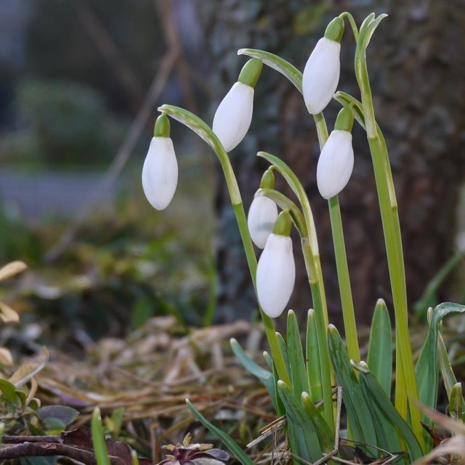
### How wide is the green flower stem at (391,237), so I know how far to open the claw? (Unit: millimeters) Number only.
4

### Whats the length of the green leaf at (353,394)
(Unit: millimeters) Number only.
35

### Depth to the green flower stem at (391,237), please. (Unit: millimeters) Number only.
285

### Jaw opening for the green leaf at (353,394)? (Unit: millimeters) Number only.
5

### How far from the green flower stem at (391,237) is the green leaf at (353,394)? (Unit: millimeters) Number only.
43

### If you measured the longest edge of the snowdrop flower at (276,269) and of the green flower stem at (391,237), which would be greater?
green flower stem

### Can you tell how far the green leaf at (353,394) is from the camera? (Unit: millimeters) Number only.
295

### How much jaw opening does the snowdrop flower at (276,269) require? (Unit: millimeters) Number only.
9

